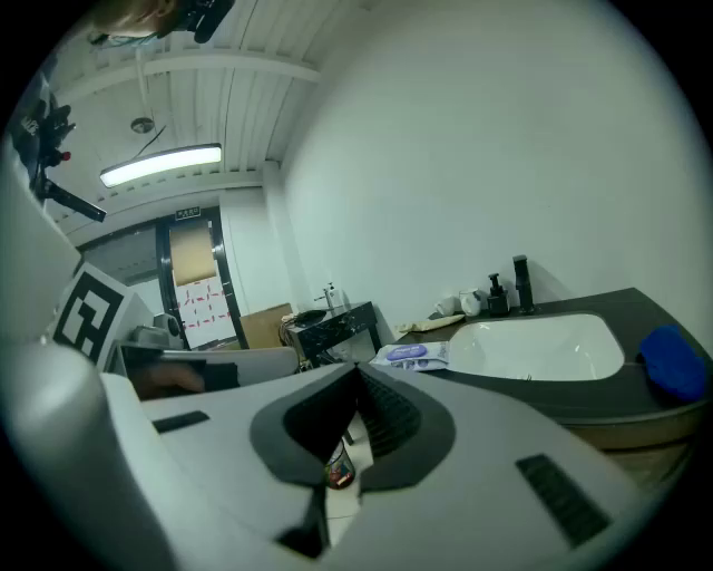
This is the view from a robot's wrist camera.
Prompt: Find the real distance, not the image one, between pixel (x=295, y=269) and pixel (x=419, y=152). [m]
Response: 1.60 m

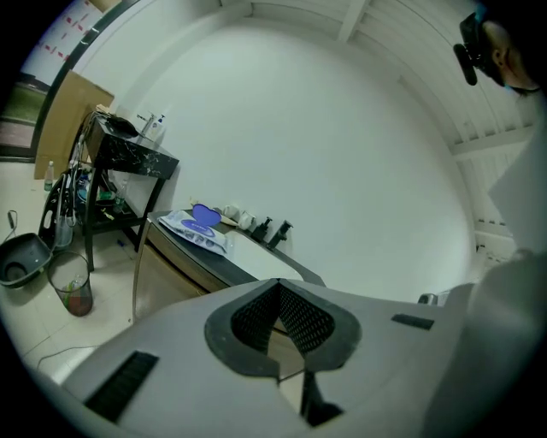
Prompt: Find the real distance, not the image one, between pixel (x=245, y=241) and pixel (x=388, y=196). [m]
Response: 0.95 m

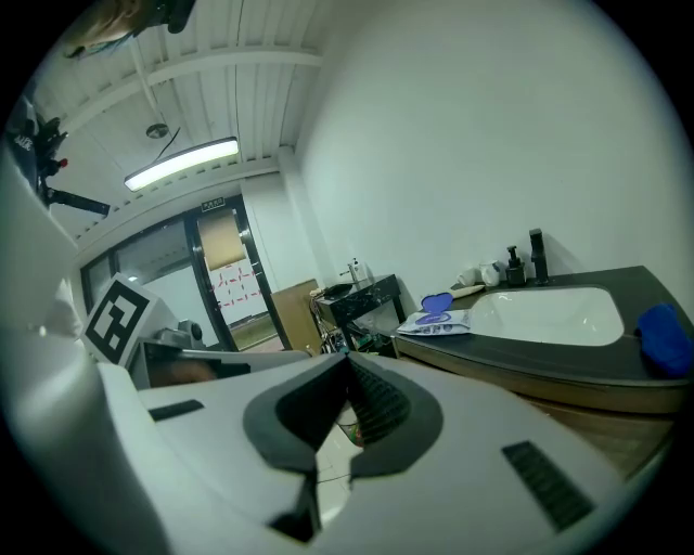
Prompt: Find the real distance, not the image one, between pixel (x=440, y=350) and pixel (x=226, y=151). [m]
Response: 2.14 m

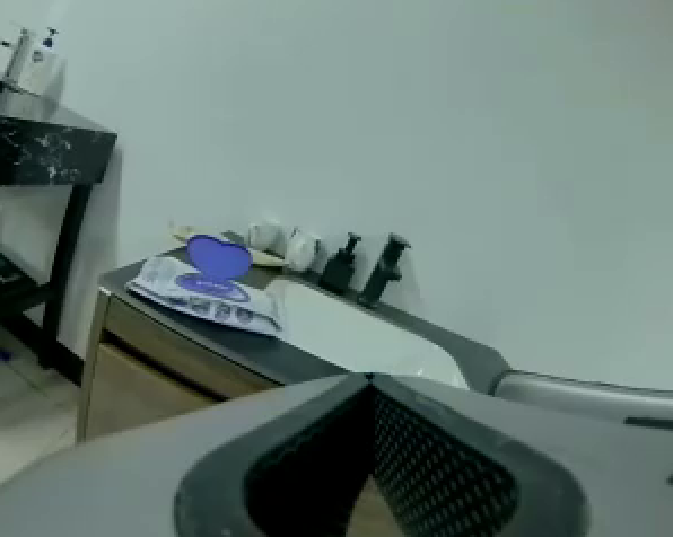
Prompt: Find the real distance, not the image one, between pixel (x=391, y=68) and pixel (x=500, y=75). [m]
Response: 0.28 m

